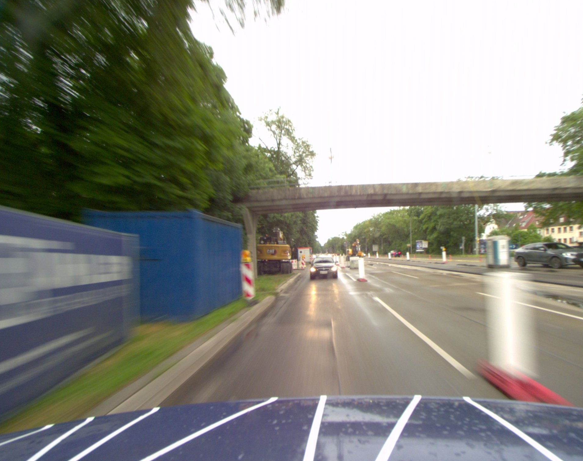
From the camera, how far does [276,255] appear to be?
22243mm

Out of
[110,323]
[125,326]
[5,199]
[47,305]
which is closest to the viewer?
[47,305]

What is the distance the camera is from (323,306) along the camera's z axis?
878cm

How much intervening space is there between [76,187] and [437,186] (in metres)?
17.2

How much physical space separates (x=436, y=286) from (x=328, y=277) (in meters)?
6.80

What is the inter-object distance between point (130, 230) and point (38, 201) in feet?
15.1

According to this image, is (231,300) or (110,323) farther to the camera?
(231,300)

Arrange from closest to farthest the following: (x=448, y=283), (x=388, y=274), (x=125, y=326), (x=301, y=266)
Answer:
(x=125, y=326)
(x=448, y=283)
(x=388, y=274)
(x=301, y=266)

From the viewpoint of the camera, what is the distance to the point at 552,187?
15777 millimetres

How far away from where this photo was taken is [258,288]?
13.0 m

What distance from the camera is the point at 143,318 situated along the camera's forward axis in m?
5.99

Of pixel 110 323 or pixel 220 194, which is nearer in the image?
pixel 110 323

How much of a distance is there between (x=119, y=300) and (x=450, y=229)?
2470 inches

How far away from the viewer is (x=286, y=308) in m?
8.68

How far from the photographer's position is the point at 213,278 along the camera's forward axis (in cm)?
685

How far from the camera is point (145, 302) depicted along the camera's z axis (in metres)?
6.01

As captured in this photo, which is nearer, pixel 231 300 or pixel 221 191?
pixel 231 300

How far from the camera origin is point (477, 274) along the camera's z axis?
1532 cm

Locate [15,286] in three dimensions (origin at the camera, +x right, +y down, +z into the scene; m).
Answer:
(-2.43, 0.52, 2.77)

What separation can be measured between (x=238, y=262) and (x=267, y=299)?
1987 mm

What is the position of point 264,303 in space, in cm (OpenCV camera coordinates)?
(-82, 238, 897)

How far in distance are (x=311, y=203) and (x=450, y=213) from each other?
4702 centimetres

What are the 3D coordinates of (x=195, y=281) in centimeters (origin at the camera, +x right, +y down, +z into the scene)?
(-194, 106, 597)
